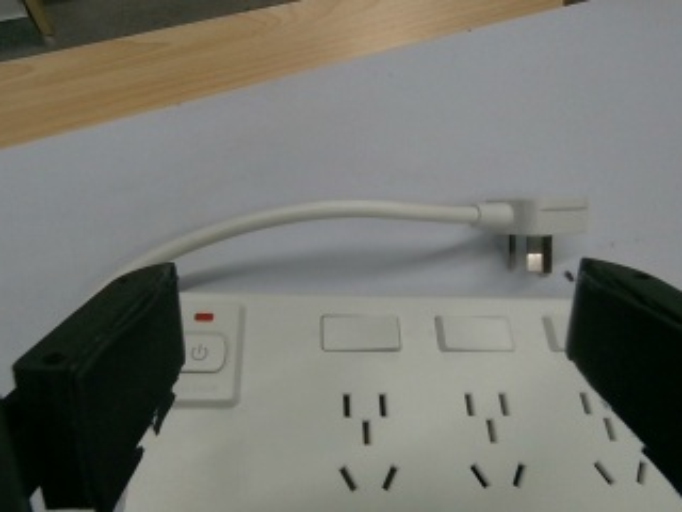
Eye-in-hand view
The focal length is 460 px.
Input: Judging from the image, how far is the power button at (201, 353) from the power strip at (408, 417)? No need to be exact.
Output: 3 inches
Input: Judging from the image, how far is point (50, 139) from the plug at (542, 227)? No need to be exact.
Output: 10 inches
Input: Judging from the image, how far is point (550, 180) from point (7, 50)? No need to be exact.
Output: 56 inches
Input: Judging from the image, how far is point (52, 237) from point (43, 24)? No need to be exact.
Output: 54 inches
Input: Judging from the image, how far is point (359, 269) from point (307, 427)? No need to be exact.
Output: 3 inches
